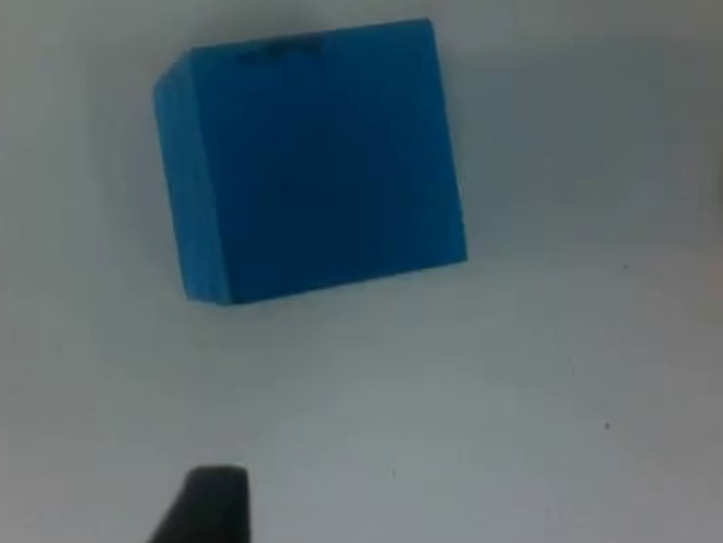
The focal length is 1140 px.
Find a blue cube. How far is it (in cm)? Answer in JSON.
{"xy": [310, 176], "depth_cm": 22.0}
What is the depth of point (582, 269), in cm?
28.7
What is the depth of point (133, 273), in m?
0.259
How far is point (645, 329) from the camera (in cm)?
29.1
